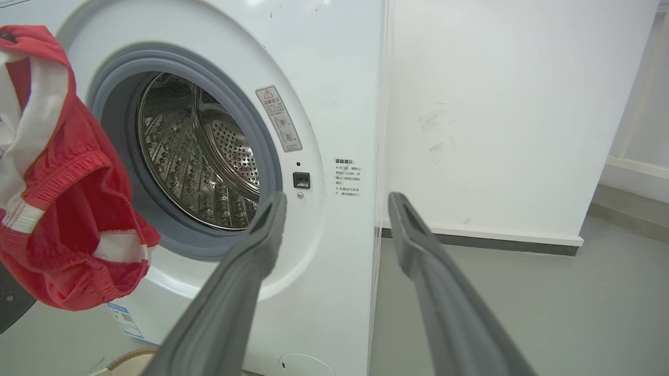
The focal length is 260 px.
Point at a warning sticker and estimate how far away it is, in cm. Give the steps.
Location: (268, 94)
Edge pixels: (264, 87), (295, 150)
Size in the image = sqrt((295 - 264)^2 + (150 - 87)^2) = 70 px
Actual size: about 8.2 cm
Depth = focal length * actual size / size in the image = 260 * 8.2 / 70 = 30.5 cm
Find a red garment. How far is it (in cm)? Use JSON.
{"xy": [77, 239], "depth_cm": 24.1}
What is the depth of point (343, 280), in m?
0.372
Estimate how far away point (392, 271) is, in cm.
85.9
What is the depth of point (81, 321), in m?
0.692
